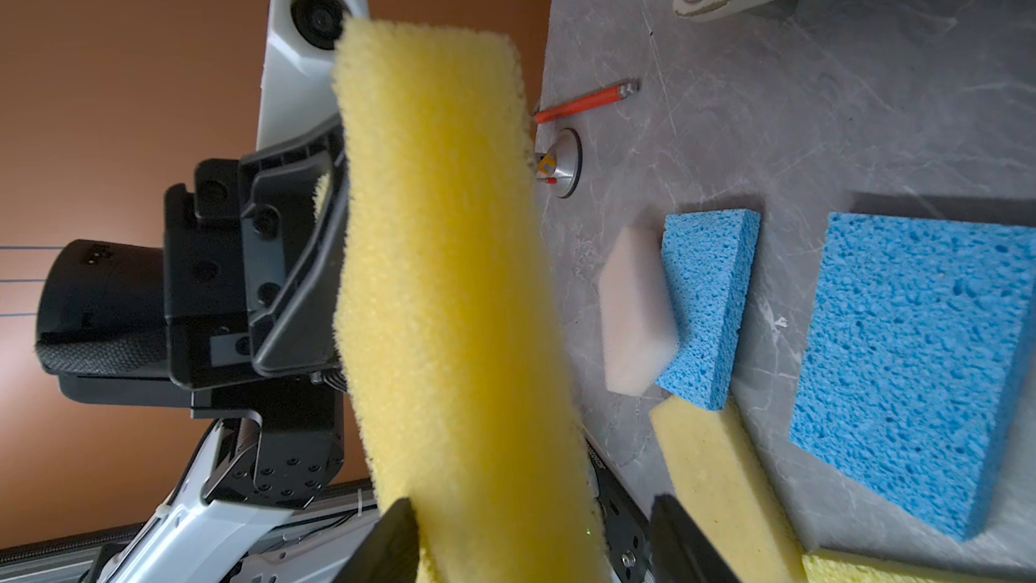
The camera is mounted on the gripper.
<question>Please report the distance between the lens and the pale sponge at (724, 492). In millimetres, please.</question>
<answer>It's about 274mm away.</answer>
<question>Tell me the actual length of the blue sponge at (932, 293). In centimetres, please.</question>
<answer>Around 11.8cm, longest side.</answer>
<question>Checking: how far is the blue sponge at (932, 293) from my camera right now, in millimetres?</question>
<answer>Somewhere near 181mm.</answer>
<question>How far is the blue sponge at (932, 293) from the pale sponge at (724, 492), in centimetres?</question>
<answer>They're about 16.2cm apart.</answer>
